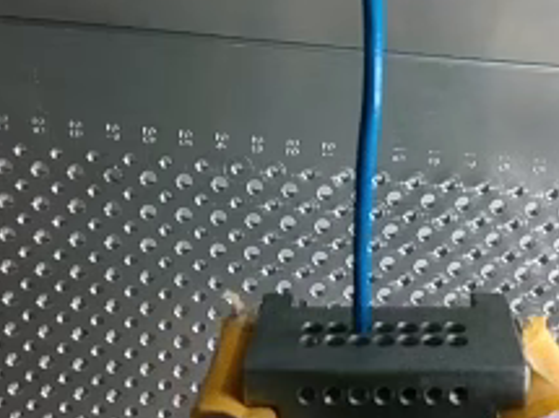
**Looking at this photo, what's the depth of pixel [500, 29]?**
~16.2 inches

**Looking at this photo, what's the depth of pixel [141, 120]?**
~17.6 inches

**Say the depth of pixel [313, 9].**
~16.5 inches

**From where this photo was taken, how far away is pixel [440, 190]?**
~17.3 inches

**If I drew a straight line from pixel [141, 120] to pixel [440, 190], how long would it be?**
~6.7 inches

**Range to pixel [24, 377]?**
~19.6 inches

